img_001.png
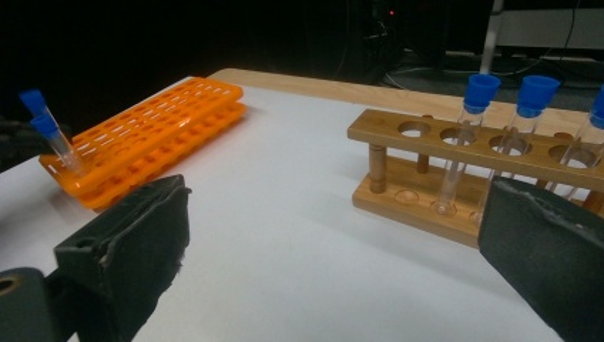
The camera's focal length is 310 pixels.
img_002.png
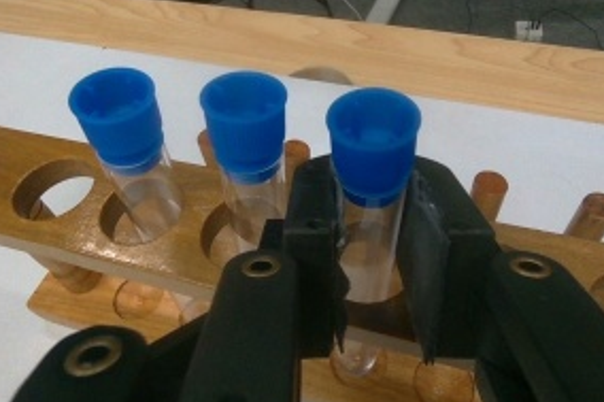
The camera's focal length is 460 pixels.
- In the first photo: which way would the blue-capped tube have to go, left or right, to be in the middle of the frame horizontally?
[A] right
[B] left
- B
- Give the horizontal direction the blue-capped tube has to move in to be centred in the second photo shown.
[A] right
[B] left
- A
